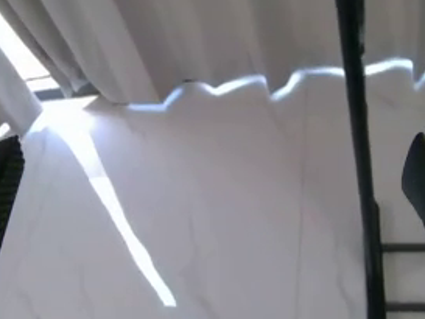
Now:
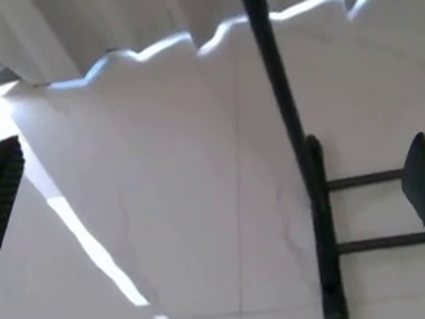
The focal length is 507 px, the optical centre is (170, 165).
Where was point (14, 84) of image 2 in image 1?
[94, 99]
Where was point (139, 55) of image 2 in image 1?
[214, 89]
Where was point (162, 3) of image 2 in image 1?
[244, 46]
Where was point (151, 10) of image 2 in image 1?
[233, 52]
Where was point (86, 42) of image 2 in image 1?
[167, 70]
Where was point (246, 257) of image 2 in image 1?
[302, 299]
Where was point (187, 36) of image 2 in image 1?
[262, 79]
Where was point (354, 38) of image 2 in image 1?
[418, 108]
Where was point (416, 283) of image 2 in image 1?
out of view
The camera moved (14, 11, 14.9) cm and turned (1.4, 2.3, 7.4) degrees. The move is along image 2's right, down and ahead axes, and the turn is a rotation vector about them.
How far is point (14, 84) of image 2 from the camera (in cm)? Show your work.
In image 1: (94, 99)
Lens distortion: small
Corrected for the turn = (94, 99) rotated by (-1.4, -2.3, -7.4) degrees = (66, 123)
Disparity in x = 66 − 14 = 52 px
Pixels from centre = 66 − 170 = -104 px
Depth = (focal length × move right − pixels from centre × move ahead) / disparity = (507 × 14 − (-104) × 14.9) / 52 = (7098 − (-1549.6)) / 52 = 8647.6 / 52 = 166.3 cm
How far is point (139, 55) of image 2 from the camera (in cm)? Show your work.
In image 1: (214, 89)
Lens distortion: small
Corrected for the turn = (214, 89) rotated by (-1.4, -2.3, -7.4) degrees = (184, 98)
Disparity in x = 184 − 139 = 45 px
Pixels from centre = 184 − 170 = 14 px
Depth = (focal length × move right − pixels from centre × move ahead) / disparity = (507 × 14 − 14 × 14.9) / 45 = (7098 − 208.6) / 45 = 6889.4 / 45 = 153.1 cm
